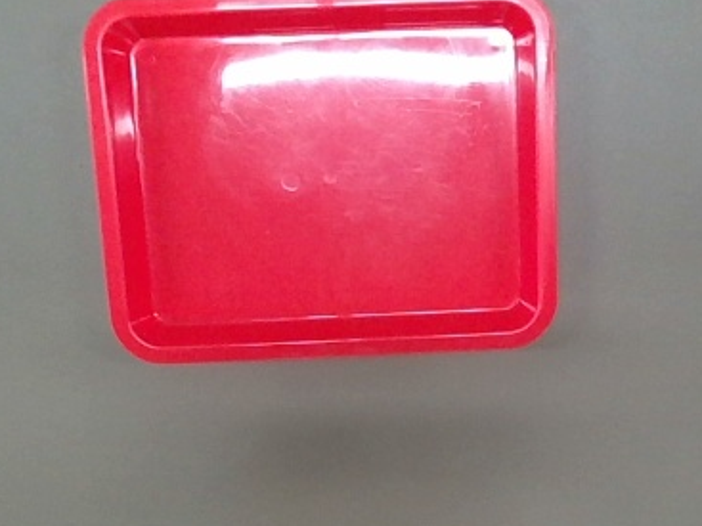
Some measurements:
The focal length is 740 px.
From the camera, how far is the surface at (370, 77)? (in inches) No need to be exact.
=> 22 in
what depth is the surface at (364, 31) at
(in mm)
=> 550 mm
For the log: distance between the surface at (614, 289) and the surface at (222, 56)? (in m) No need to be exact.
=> 0.35 m
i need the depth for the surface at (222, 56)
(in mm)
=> 558 mm
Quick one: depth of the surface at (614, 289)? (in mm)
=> 567 mm
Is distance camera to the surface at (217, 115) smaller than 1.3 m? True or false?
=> true
